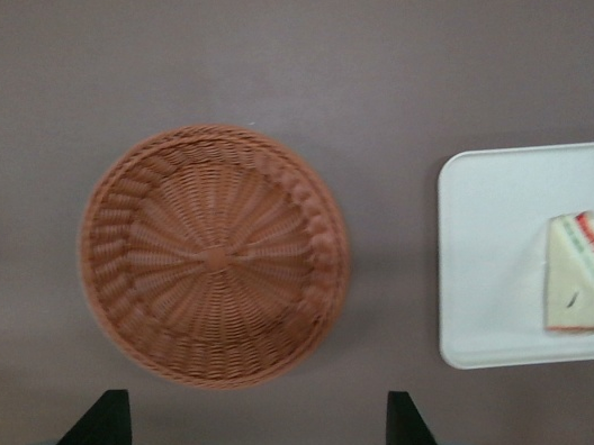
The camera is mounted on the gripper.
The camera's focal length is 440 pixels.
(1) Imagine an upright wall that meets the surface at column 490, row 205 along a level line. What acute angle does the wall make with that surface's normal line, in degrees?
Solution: 1
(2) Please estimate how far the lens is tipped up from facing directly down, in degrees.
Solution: 6
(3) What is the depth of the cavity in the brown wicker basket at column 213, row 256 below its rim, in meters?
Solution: 0.045
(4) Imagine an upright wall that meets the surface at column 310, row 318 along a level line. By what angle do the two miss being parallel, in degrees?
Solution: 36
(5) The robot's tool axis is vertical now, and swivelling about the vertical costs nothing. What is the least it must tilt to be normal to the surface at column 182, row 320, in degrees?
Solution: 3
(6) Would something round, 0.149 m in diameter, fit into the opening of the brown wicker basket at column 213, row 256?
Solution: yes
